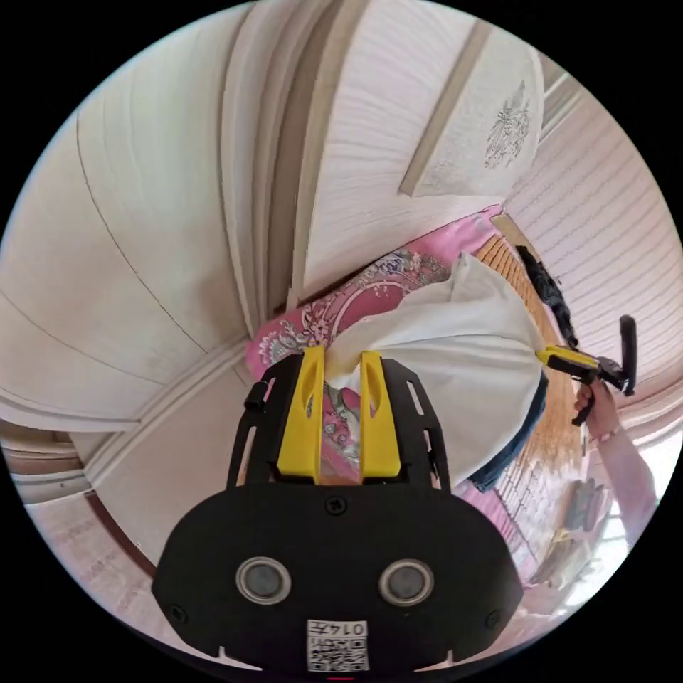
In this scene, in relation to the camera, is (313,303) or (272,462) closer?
(272,462)

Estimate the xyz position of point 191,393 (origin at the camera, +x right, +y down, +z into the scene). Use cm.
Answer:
(-61.8, 17.9, 66.3)

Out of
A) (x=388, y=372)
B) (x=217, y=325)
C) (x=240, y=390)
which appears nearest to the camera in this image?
(x=388, y=372)

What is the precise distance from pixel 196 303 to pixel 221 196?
0.250 m

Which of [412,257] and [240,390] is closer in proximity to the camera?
[412,257]

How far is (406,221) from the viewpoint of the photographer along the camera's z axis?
27.9 centimetres

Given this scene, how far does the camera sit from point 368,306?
268mm

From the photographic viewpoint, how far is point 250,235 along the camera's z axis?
28.7 cm

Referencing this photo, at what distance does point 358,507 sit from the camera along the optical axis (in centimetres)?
4.5

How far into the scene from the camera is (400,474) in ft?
0.199

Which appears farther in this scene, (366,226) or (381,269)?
(381,269)

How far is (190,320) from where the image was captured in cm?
39.6

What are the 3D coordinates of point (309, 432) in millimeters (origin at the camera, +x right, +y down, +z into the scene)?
(-13, 32, 73)

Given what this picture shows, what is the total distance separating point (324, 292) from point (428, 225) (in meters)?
0.292

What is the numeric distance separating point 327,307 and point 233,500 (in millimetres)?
245

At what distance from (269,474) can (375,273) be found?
0.305 meters

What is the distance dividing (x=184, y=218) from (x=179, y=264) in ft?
0.292

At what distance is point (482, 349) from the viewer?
0.224 meters

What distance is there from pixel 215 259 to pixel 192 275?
5.6 cm

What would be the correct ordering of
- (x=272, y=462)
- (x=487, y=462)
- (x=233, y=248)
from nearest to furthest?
(x=272, y=462)
(x=487, y=462)
(x=233, y=248)

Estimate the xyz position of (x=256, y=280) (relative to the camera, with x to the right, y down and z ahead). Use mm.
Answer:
(-187, -145, 389)

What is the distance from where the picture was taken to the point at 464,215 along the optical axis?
53.2 cm

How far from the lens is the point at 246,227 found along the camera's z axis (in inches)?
10.51
